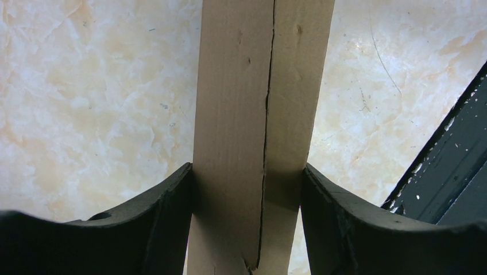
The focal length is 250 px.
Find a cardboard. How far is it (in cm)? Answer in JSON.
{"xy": [262, 48], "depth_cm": 9.7}
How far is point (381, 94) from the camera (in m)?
0.294
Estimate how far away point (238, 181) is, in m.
0.109
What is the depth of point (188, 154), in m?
0.324
